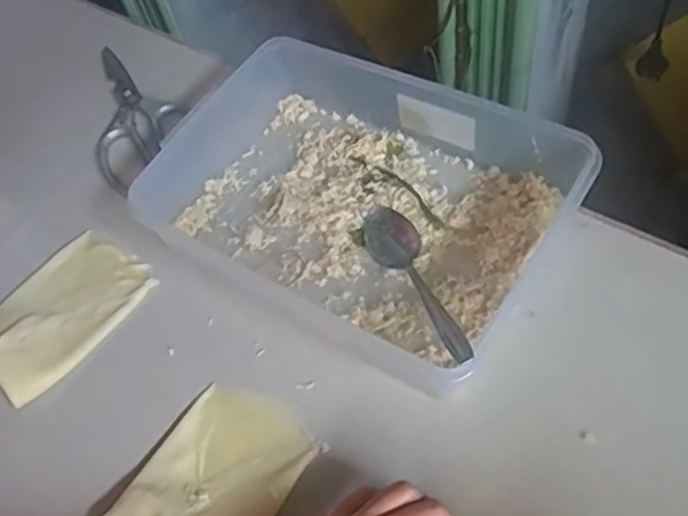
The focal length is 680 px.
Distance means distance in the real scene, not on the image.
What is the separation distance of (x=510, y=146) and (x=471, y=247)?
78mm

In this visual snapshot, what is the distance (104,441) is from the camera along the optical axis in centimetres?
44.8

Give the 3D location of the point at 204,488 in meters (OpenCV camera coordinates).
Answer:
(-0.086, 0.143, 0.420)

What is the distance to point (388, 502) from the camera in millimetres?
356

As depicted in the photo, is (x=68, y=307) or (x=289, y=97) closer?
(x=68, y=307)

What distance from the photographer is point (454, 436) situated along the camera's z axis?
0.414 metres

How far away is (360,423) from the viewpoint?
1.409 ft

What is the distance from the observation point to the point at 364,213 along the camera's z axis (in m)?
0.504

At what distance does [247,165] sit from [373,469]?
27.2 cm

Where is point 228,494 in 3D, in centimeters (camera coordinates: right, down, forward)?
(-7.1, 14.5, 41.5)

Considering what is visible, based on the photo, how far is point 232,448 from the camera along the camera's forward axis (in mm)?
434

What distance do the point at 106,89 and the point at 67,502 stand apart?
39.5cm

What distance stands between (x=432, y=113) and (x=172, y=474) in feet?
1.031

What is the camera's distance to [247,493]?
1.355 feet

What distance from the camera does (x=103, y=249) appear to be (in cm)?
53.9

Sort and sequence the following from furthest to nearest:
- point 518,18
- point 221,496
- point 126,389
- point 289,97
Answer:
1. point 518,18
2. point 289,97
3. point 126,389
4. point 221,496

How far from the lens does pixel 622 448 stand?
1.328 ft

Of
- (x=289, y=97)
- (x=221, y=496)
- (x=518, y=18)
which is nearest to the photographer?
(x=221, y=496)

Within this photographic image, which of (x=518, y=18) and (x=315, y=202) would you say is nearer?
(x=315, y=202)

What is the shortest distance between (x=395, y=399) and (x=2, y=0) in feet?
3.352

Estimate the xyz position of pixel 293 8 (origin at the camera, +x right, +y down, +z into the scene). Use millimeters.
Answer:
(-86, -426, 1167)

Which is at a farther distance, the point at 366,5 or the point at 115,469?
the point at 366,5

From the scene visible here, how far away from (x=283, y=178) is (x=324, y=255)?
8.2 cm
